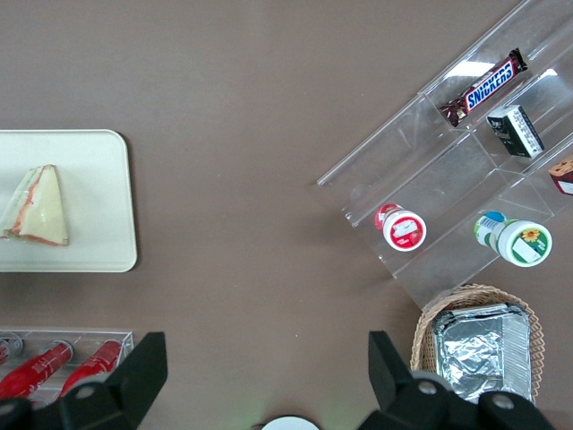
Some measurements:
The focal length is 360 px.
camera depth of the tray @ (99, 196) (mm) = 630
range to the spot at (373, 234) (mm) = 624
the spot at (106, 176) z distance from camera (mm) = 621
farther one between the spot at (429, 48) and the spot at (86, 270) = spot at (86, 270)
